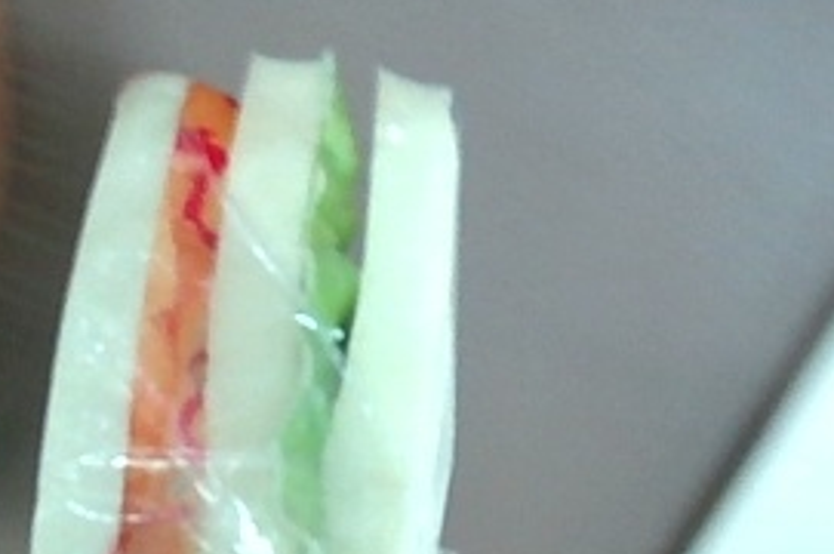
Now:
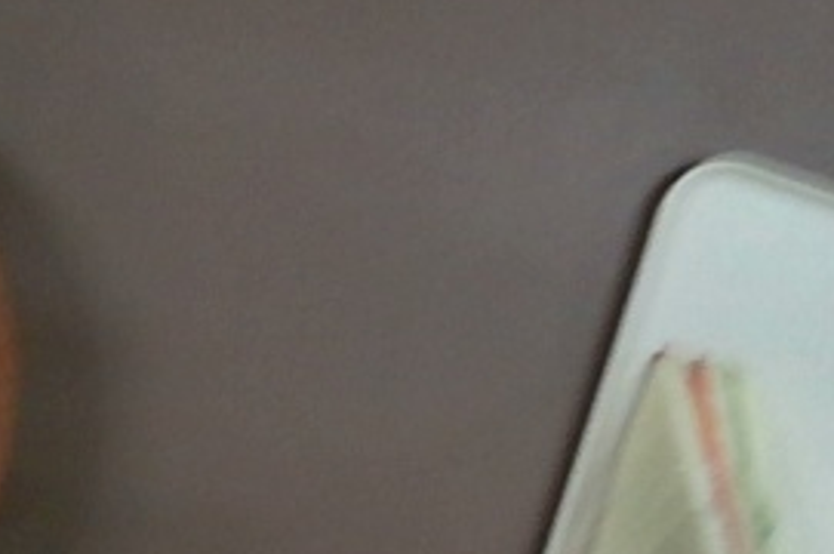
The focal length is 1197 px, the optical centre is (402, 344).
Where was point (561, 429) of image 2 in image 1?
[741, 403]
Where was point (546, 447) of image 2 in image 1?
[713, 424]
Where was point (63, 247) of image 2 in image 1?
[105, 4]
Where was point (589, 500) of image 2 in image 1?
[755, 507]
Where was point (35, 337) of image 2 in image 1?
[45, 122]
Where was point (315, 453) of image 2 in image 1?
hidden
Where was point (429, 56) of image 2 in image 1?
out of view
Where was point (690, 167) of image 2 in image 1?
out of view
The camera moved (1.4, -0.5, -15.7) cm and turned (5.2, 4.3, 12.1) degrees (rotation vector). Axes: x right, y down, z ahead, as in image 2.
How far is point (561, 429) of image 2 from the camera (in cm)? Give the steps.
In image 1: (741, 403)
Lens distortion: small
Without the rotation = (741, 403) rotated by (-5.2, -4.3, -12.1) degrees = (664, 447)
Parallax in x = 664 − 561 = 103 px
Pixels from centre = 664 − 402 = 262 px
Depth = (focal length × move right − pixels from centre × move ahead) ÷ parallax = (1197 × 1.4 − 262 × (-15.7)) ÷ 103 = (1675.8 − (-4113.4)) ÷ 103 = 5789.2 ÷ 103 = 56.2 cm
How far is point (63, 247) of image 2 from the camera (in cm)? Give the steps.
In image 1: (105, 4)
Lens distortion: small
Without the rotation = (105, 4) rotated by (-5.2, -4.3, -12.1) degrees = (-39, 190)
Parallax in x = -39 − 63 = -102 px
Pixels from centre = -39 − 402 = -441 px
Depth = (focal length × move right − pixels from centre × move ahead) ÷ parallax = (1197 × 1.4 − (-441) × (-15.7)) ÷ (-102) = (1675.8 − 6923.7) ÷ (-102) = -5247.9 ÷ (-102) = 51.4 cm
